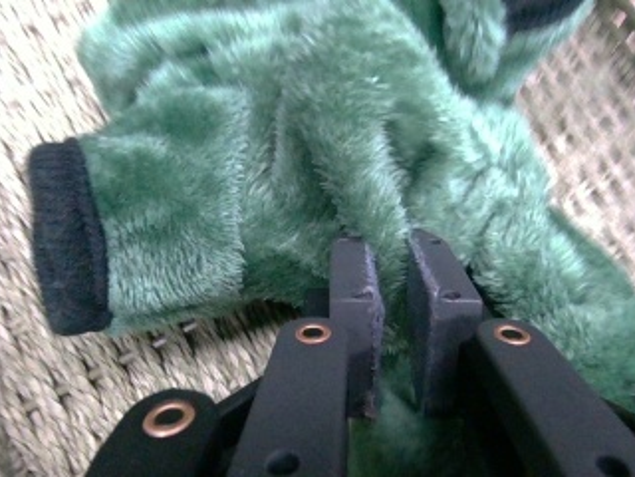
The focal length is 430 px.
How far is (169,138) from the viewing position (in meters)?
0.095

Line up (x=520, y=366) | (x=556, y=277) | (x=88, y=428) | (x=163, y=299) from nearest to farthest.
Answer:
(x=520, y=366) → (x=556, y=277) → (x=163, y=299) → (x=88, y=428)

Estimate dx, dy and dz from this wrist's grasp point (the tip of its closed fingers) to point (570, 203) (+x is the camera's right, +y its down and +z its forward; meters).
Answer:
(0.076, -0.020, 0.039)

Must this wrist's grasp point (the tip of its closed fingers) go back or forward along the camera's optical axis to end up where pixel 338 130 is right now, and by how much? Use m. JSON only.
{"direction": "back", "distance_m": 0.027}

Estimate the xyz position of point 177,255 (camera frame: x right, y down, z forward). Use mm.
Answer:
(-34, 4, 110)

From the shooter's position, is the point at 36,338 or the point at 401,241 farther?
the point at 36,338

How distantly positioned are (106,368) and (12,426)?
3.2 cm

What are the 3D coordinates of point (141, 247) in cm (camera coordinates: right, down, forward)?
(-3.8, 0.2, 9.5)

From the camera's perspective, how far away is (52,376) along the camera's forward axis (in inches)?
5.68

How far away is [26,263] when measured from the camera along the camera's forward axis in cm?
15.2

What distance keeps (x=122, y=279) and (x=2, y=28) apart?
0.445ft

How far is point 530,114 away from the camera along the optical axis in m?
0.159

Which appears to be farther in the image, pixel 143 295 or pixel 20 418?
pixel 20 418

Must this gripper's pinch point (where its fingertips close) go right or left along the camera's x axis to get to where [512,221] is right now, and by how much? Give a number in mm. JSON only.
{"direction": "right", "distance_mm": 23}

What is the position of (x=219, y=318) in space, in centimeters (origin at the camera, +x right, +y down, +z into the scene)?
(-3.3, 2.7, 14.7)

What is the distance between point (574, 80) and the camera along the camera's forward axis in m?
0.161

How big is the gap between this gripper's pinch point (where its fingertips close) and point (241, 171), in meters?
0.045

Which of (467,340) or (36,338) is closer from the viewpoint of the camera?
(467,340)

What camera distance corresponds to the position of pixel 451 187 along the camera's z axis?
0.087 m

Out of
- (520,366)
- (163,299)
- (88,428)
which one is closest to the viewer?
(520,366)

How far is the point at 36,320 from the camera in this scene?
0.486 ft

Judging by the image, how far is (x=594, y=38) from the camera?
0.163m

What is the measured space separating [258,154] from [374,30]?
0.148ft

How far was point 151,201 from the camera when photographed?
0.094 meters

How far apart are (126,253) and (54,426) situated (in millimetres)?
86

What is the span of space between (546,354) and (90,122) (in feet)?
0.538

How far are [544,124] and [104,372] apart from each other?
17.9 centimetres
